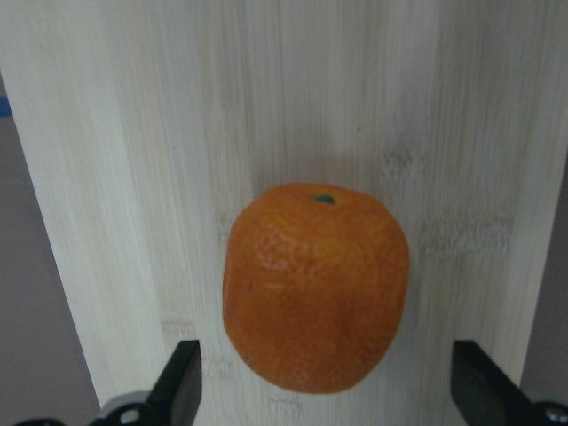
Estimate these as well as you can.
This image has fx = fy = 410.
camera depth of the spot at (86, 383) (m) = 0.267
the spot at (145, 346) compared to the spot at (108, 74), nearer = spot at (108, 74)
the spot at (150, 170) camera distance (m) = 0.191
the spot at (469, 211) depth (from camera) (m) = 0.179
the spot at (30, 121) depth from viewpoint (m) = 0.190
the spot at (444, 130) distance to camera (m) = 0.167
